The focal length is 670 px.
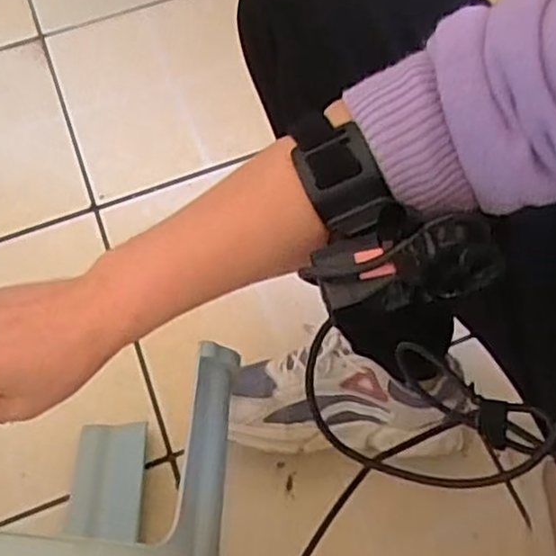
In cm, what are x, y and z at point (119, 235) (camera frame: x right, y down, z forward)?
(-20.3, -5.6, 84.3)

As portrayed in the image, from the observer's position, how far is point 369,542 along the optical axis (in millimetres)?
726

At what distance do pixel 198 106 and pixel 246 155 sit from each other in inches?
4.04

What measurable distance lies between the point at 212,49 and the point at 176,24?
0.247 feet

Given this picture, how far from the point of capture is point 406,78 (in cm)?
31.9

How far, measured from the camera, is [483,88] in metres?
0.29

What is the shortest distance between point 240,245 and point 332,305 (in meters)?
0.06

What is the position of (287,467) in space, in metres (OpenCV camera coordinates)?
(0.006, 0.190, 0.743)

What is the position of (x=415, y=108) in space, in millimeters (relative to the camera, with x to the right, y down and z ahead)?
(63, -80, 310)

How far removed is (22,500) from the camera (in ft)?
2.31

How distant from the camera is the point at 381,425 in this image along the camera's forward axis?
0.69 m

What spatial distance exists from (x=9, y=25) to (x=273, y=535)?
0.78 meters

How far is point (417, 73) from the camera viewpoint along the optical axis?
316 mm

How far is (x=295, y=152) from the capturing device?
0.33 m

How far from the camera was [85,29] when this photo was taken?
37.12 inches

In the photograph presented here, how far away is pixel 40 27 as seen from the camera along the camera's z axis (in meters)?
0.94

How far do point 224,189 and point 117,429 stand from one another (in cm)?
46.2
